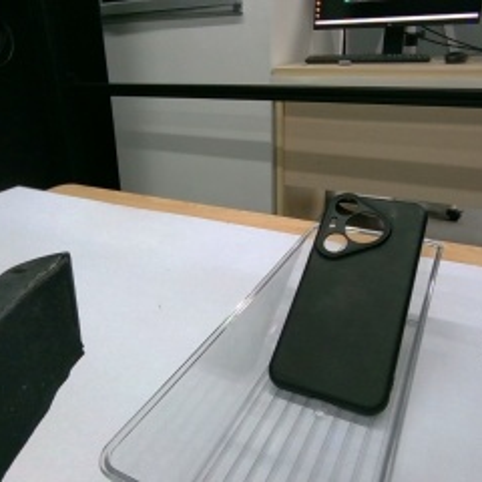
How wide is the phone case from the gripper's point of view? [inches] 2.9
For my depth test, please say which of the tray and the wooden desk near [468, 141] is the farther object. wooden desk
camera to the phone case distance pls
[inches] 11.7
